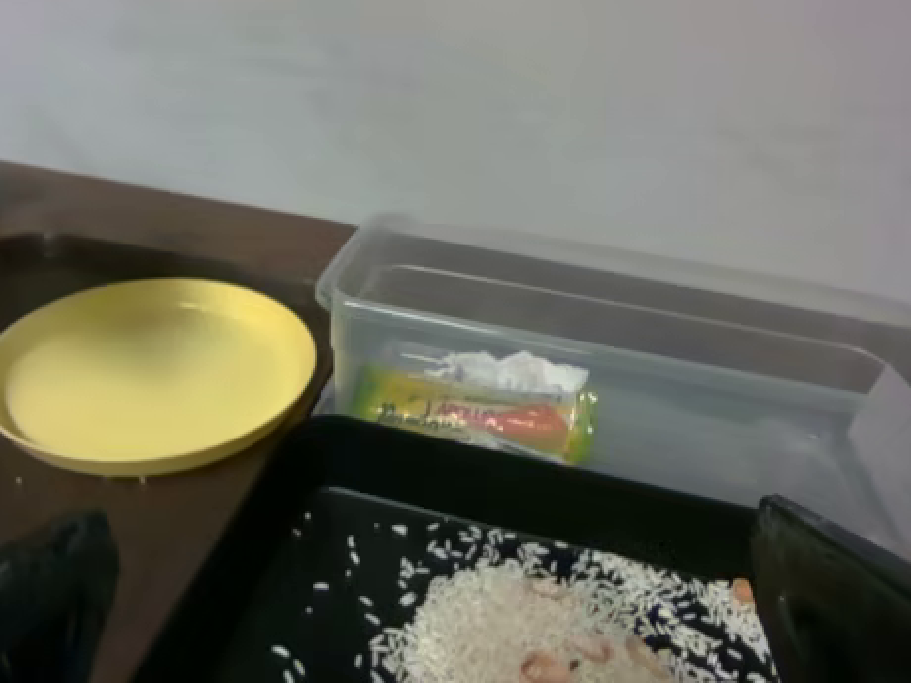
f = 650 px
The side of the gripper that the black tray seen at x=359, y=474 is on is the left.
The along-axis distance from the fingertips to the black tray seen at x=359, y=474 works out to 190 mm.
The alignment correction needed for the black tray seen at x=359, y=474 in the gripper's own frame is 31 mm left and 131 mm down.
